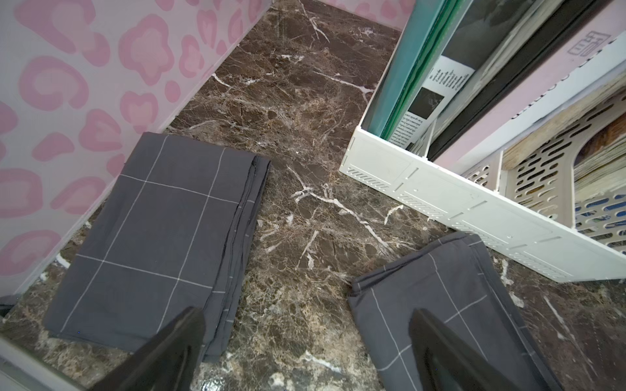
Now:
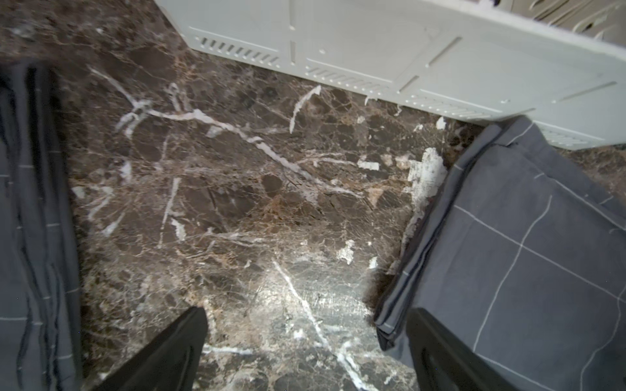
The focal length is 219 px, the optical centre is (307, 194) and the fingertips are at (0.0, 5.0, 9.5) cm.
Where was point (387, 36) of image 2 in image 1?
[451, 192]
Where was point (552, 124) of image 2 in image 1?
[539, 258]
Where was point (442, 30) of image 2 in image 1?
[478, 196]
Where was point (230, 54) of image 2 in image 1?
[359, 179]
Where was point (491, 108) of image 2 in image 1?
[502, 240]
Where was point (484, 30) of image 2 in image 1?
[497, 201]
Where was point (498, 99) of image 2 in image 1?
[506, 235]
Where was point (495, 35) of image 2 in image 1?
[502, 204]
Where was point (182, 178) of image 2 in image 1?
[319, 232]
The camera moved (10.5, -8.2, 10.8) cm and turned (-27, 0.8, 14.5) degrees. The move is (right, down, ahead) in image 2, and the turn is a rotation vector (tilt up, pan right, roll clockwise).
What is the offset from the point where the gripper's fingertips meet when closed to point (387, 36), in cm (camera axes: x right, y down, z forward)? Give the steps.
Same point in image 1: (451, 192)
Lens distortion: small
Corrected for the turn = (451, 192) rotated by (27, -0.8, -14.5) degrees = (451, 37)
Disparity in x = 451 - 387 = 64 px
Pixels from centre = 451 - 307 = 144 px
Depth = (focal length · move right - pixels from centre · move ahead) / disparity = (219 · 10.5 - 144 · 10.8) / 64 = (2299.5 - 1555.2) / 64 = 744.3 / 64 = 11.6 cm
Right of the camera ≈ 4.2 cm
Down from the camera ≈ -7.8 cm
Offset = (right, down, depth) - fingertips = (4.2, -7.8, 11.6) - (0.0, 5.0, 9.5) = (4.2, -12.8, 2.1) cm
Is that point where the fingertips would close? no
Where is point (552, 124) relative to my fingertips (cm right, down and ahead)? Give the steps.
Same point in image 1: (539, 258)
Lens distortion: small, but non-square pixels can throw off triangulation
Estimated depth ≈ 16.1 cm
Right of the camera ≈ 18.1 cm
Down from the camera ≈ -4.8 cm
Offset = (right, down, depth) - fingertips = (18.1, -4.8, 16.1) - (0.0, 5.0, 9.5) = (18.1, -9.8, 6.6) cm
Is that point where the fingertips would close? no
